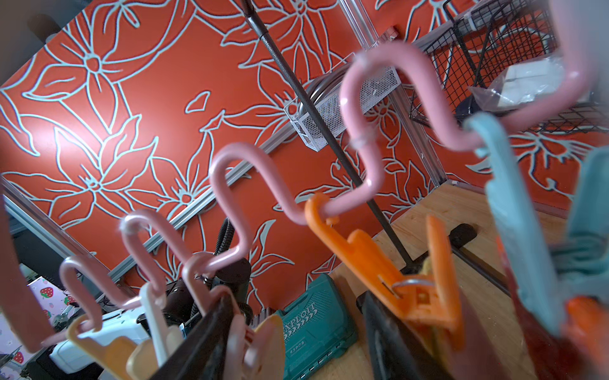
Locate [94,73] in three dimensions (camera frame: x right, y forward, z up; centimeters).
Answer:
(-52.0, 54.3, 26.5)

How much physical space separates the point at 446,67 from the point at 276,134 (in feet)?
1.386

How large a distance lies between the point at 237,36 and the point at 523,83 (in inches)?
23.33

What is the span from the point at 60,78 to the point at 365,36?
0.797 metres

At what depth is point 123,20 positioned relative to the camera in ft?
1.727

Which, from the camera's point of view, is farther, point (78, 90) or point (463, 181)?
point (463, 181)

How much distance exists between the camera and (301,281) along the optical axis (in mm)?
760

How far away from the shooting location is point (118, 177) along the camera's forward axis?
23.79 inches

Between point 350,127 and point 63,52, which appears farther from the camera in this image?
point 63,52

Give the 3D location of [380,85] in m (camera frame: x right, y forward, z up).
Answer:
(0.190, 0.491, 0.216)

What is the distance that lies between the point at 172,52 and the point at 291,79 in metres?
0.396

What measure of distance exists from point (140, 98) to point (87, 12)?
0.204 metres

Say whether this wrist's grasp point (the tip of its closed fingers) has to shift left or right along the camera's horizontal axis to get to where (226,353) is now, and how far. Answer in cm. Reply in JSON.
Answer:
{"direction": "left", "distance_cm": 2.9}

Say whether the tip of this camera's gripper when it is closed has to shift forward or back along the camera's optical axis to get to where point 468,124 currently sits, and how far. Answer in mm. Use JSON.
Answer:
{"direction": "back", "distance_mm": 26}

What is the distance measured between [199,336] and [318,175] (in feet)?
2.056

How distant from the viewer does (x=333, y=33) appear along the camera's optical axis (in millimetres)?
595

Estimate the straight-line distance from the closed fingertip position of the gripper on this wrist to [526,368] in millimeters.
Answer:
422

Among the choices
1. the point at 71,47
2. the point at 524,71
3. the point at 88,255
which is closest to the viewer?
the point at 524,71

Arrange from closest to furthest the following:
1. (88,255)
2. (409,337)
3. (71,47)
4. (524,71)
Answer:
(409,337) < (524,71) < (71,47) < (88,255)

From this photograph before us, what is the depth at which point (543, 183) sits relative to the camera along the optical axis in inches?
17.21

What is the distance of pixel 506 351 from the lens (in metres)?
0.321

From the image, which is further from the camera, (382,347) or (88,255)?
(88,255)

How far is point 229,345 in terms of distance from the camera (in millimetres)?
87

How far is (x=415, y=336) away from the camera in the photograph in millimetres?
69

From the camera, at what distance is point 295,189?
2.245 feet

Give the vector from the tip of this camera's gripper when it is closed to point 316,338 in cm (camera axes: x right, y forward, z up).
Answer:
(4.1, 38.1, -26.8)

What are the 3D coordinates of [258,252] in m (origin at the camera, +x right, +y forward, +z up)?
(-0.132, 0.715, -0.212)
